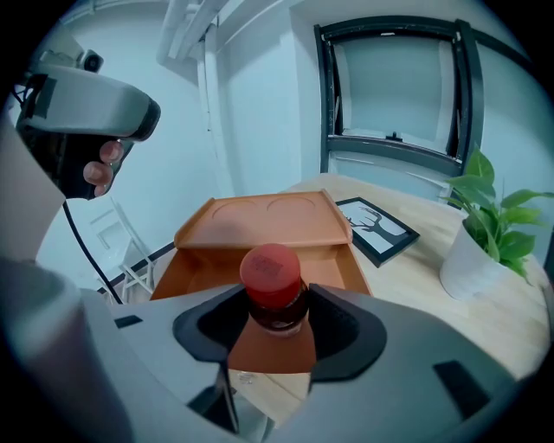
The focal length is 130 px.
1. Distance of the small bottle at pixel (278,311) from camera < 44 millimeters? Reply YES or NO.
NO
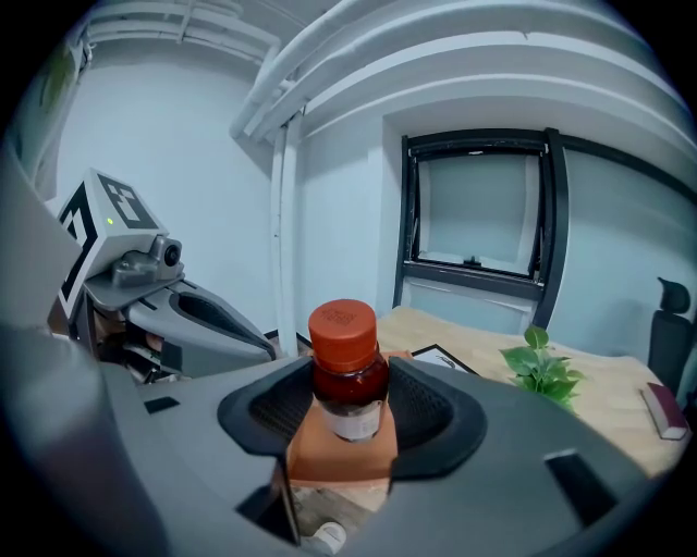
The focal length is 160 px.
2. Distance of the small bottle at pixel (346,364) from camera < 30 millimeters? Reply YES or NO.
NO
